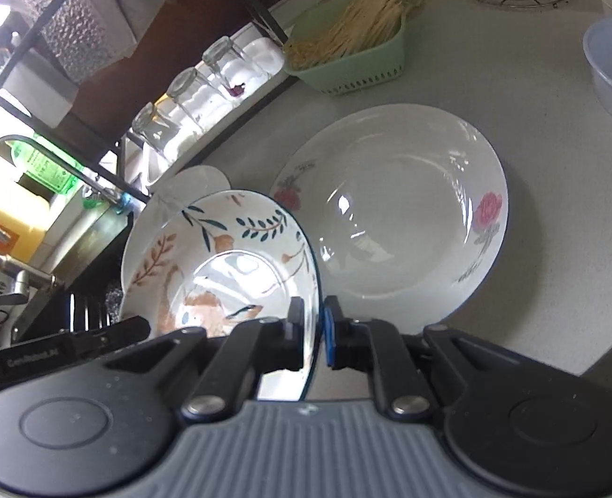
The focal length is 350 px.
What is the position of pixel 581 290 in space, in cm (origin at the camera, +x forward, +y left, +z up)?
(17.9, -18.6, -3.3)

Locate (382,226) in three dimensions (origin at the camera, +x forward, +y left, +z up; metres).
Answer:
(0.276, -0.062, 0.018)

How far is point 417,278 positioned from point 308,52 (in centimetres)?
26.8

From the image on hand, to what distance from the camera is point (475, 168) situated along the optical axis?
0.229 m

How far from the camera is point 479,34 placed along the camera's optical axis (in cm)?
30.0

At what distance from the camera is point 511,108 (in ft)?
0.829

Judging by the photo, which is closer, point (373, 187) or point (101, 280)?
point (373, 187)

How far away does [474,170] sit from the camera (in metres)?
0.230

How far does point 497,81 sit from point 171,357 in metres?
0.347

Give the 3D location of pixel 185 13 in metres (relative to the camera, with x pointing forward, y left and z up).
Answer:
(0.366, 0.164, 0.313)

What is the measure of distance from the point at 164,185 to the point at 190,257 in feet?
0.782

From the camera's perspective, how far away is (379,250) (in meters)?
0.269

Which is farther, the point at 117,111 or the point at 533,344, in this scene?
the point at 117,111

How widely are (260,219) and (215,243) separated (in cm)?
4.2

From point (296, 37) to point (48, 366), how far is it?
1.339ft

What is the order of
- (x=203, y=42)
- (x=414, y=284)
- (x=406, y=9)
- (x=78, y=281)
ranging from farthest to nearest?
(x=78, y=281), (x=203, y=42), (x=406, y=9), (x=414, y=284)

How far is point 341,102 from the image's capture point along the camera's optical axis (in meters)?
0.361

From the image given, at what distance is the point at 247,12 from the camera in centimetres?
38.8

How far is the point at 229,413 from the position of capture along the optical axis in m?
0.056

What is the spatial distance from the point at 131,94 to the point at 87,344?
0.386 meters

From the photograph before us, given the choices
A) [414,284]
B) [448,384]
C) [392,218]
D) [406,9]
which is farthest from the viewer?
[406,9]

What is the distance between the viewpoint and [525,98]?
24.8cm

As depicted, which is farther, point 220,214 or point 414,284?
point 414,284
